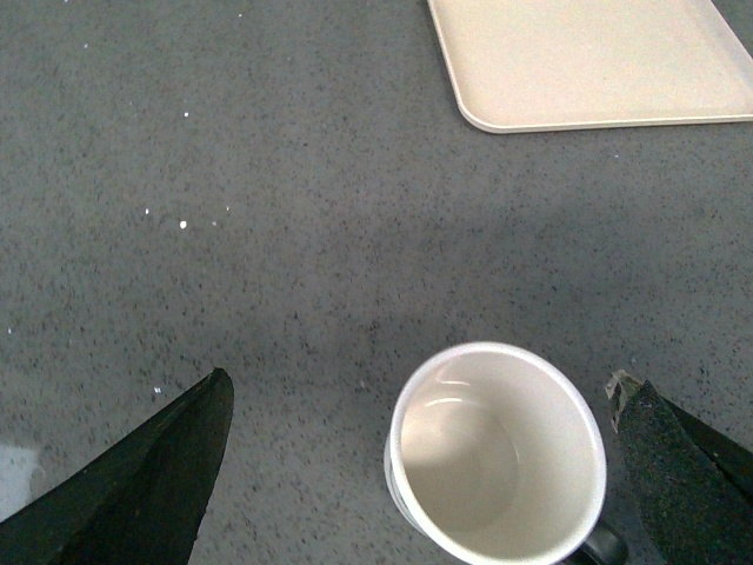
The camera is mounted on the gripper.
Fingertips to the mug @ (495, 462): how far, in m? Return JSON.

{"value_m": 0.191}

